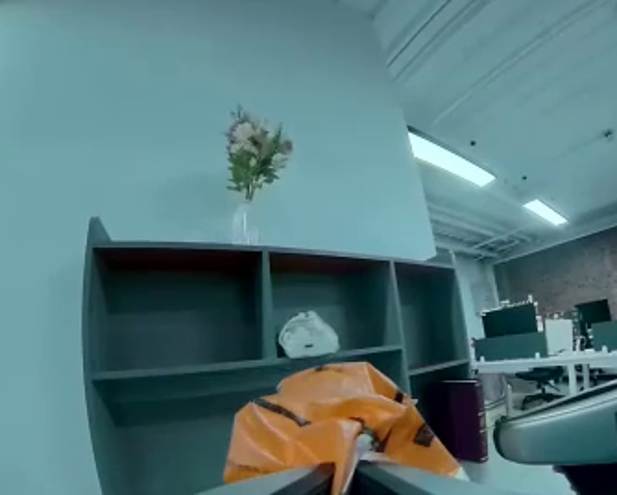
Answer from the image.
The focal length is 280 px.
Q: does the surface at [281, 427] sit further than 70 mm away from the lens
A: yep
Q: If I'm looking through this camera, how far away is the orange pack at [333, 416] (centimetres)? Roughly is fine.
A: roughly 11 cm
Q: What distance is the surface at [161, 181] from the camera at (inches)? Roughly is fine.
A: roughly 27 in
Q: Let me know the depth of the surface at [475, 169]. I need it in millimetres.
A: roughly 2419 mm
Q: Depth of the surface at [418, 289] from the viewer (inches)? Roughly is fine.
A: roughly 33 in
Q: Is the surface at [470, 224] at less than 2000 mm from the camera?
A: nope
